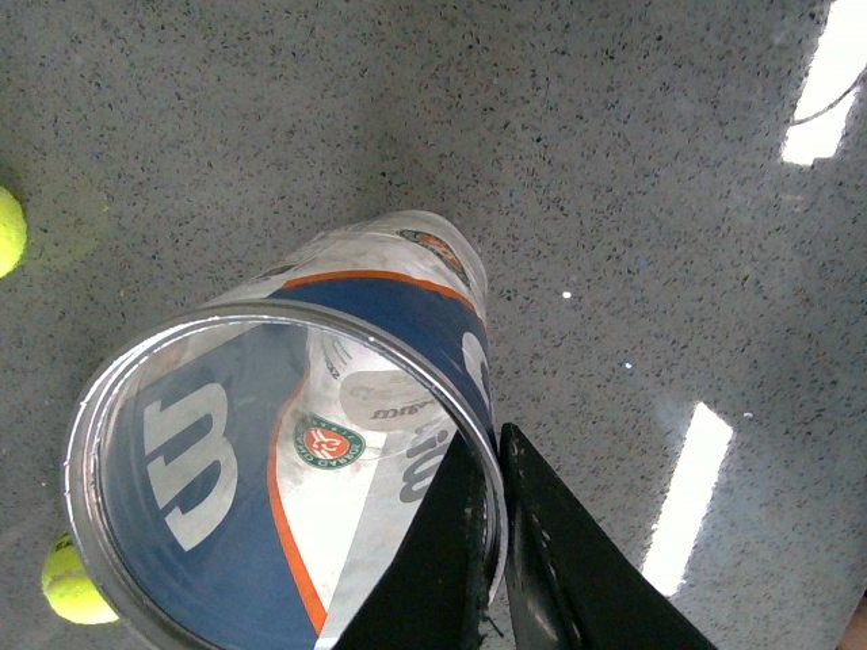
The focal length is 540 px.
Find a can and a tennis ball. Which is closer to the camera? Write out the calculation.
Can: pixel (241, 508), depth ≈ 12.6 cm
Tennis ball: pixel (71, 592), depth ≈ 31.5 cm
Compare the depths: 12.6 < 31.5
Answer: can
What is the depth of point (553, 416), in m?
0.313
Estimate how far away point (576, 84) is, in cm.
25.7
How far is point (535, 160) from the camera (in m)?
0.270
